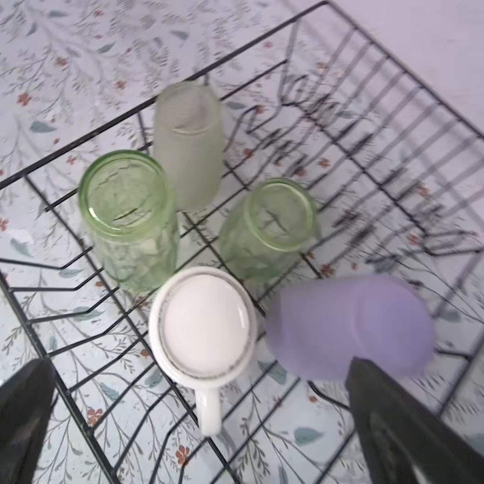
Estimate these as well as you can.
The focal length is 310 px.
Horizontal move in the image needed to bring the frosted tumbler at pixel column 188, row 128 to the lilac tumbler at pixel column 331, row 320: right.
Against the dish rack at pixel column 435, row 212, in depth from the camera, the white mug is closer.
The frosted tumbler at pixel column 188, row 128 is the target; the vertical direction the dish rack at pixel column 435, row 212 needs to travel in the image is up.
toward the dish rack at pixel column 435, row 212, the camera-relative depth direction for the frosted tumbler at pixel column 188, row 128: farther
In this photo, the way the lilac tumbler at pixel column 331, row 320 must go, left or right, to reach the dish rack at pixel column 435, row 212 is right.
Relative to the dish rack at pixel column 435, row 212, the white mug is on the left in the image.
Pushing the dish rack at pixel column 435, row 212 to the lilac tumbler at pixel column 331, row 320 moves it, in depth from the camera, closer
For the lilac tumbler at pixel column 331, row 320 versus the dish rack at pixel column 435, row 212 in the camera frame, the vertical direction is down.
